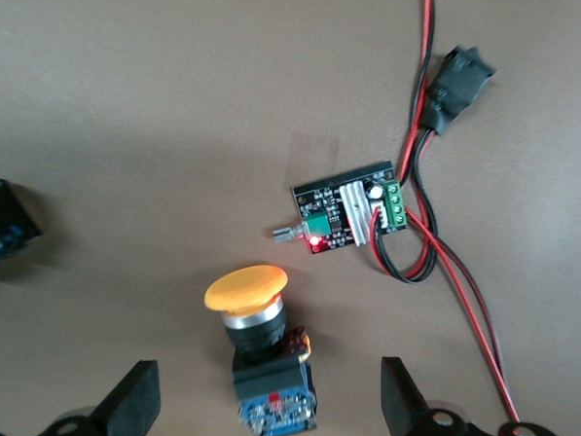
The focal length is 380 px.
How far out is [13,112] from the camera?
181mm

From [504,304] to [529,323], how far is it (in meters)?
0.019

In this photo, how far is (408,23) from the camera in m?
0.179

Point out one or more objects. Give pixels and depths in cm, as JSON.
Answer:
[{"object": "yellow-capped button", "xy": [259, 351], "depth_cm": 17.3}]

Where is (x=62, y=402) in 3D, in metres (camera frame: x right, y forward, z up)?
(-0.122, 0.200, -0.099)

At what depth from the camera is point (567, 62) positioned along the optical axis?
0.184 metres

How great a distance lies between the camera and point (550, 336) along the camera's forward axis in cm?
20.2

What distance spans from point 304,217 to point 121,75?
4.34 inches

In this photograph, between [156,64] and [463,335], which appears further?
[463,335]

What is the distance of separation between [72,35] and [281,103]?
10.2 centimetres

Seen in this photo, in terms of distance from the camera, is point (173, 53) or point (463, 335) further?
point (463, 335)

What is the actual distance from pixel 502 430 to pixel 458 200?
0.389 ft

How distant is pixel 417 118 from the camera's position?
0.600 ft

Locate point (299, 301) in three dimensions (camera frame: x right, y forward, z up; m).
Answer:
(0.005, 0.197, -0.044)

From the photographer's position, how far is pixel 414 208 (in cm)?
19.1

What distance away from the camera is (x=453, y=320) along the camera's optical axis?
199mm

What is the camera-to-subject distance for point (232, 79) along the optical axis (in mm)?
181
